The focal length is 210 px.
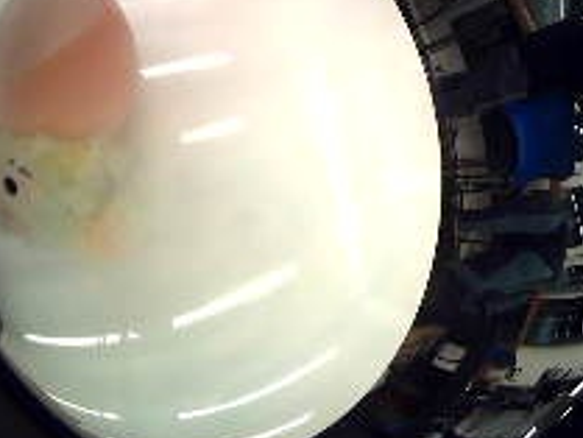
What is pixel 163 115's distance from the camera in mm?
114

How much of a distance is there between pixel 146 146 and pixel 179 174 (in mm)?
29

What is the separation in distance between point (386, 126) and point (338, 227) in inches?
4.96

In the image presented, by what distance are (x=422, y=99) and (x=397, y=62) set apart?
0.238 feet

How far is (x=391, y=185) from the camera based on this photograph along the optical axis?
0.225 meters

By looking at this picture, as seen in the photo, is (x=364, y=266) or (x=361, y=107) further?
(x=364, y=266)

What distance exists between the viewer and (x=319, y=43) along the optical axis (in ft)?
0.485

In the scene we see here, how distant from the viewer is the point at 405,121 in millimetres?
221

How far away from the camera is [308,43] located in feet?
0.468

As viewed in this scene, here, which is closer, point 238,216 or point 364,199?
point 238,216

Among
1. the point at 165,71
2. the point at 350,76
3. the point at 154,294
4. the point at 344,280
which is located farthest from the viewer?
the point at 344,280

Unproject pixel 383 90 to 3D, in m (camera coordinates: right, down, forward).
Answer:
(0.109, -0.142, 0.195)

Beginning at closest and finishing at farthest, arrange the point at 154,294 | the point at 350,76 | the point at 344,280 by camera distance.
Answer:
1. the point at 154,294
2. the point at 350,76
3. the point at 344,280

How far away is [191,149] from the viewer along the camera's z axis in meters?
0.128

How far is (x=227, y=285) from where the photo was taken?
0.163m

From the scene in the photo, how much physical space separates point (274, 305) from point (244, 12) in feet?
0.823

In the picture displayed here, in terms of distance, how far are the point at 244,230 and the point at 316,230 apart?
6.3 centimetres

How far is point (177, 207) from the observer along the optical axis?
135mm

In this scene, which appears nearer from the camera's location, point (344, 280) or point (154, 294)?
point (154, 294)

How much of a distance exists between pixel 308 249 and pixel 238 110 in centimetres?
12.8

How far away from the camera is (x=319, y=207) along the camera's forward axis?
18.5 centimetres

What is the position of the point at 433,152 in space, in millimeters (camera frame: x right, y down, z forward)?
(215, -84, 262)

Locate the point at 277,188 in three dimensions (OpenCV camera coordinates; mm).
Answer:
(-11, -23, 163)
